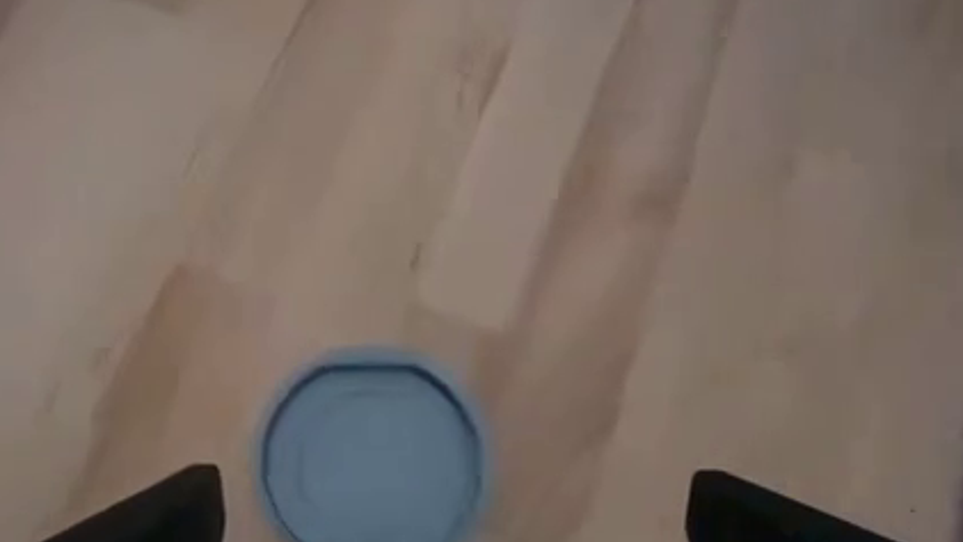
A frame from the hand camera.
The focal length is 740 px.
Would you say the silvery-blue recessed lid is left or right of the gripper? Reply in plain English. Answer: Left for the silvery-blue recessed lid.
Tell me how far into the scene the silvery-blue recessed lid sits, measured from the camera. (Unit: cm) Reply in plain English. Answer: Close to 21.3 cm.
